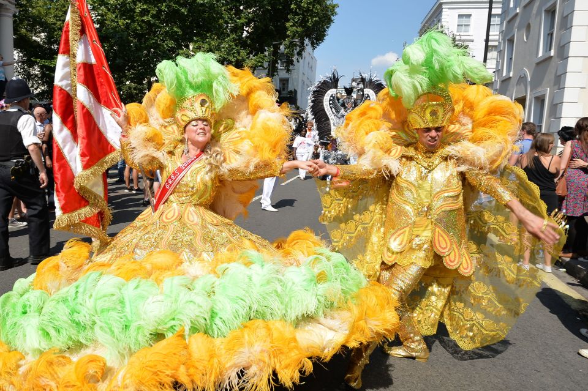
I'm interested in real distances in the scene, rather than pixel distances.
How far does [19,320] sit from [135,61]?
17.9 meters

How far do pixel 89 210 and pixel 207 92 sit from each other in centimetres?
122

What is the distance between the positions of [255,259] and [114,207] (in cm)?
749

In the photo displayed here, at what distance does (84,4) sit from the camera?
122 inches

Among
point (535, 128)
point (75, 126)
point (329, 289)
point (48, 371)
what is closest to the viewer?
point (48, 371)

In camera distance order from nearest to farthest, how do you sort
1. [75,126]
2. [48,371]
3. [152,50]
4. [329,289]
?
[48,371] → [329,289] → [75,126] → [152,50]

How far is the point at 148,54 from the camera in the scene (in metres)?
19.0

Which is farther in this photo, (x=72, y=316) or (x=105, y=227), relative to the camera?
(x=105, y=227)

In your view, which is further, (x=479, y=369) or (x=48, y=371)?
(x=479, y=369)

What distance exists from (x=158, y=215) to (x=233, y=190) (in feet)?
2.27

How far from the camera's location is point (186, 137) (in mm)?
3160

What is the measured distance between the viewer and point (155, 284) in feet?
7.57

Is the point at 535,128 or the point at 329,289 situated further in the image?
the point at 535,128

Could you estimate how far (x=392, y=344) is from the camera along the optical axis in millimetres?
3590

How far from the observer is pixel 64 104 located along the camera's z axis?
3086mm

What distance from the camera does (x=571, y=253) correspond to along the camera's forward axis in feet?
21.4

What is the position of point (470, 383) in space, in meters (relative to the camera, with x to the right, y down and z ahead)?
(1.24, 1.33, 3.02)

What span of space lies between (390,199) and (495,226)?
2.91ft

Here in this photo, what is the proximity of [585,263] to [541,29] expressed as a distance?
1299cm

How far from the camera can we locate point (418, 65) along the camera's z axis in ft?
10.00

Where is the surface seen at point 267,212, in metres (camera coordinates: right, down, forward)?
(-0.59, 0.36, 9.41)

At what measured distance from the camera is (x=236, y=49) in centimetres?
2155

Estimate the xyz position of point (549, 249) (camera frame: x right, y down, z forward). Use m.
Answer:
(1.74, 0.37, 2.91)
